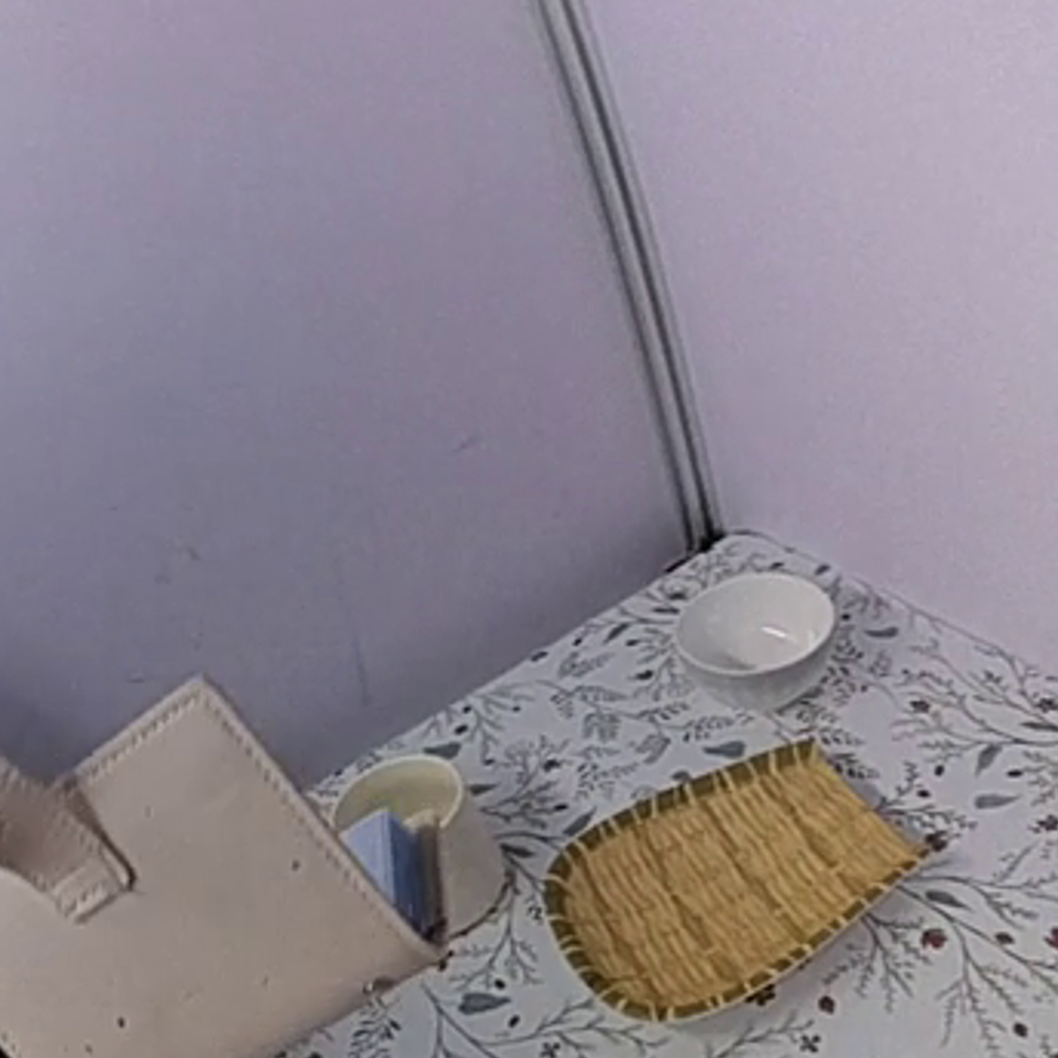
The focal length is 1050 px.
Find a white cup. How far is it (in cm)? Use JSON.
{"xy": [432, 779], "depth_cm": 67.9}
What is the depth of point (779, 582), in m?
0.749
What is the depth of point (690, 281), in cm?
81.7
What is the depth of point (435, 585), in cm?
90.0
